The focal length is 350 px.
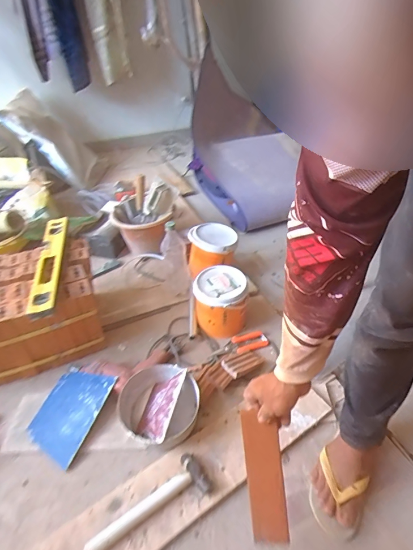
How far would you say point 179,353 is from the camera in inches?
40.43

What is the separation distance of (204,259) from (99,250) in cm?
49.9

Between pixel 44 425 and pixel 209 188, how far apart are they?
1.377 meters

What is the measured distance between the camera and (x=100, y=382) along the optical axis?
35.35 inches

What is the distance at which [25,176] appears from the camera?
1.616 metres

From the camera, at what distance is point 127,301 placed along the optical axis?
1.194 metres

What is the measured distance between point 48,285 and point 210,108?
4.508 ft

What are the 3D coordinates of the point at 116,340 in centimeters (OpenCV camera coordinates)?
(-27.4, 19.9, 107.3)

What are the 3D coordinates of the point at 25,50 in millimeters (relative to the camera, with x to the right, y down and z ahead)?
(-948, -1180, 1813)

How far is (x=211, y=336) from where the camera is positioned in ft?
3.463

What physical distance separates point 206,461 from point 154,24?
1.904m

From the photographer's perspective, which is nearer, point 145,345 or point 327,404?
point 327,404

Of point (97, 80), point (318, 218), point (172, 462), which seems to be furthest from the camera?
point (97, 80)

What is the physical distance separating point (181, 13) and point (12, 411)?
1972mm

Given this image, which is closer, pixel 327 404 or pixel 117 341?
pixel 327 404

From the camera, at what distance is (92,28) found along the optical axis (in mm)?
1683

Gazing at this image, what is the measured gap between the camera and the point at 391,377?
0.641 meters

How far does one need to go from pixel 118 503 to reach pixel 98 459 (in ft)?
0.359

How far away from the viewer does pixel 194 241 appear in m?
1.169

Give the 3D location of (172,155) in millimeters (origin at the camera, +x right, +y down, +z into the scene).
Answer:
(-221, -783, 2256)

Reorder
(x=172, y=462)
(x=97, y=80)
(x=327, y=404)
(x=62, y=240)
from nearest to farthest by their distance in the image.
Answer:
(x=172, y=462) → (x=327, y=404) → (x=62, y=240) → (x=97, y=80)

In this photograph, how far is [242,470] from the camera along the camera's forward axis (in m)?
0.768
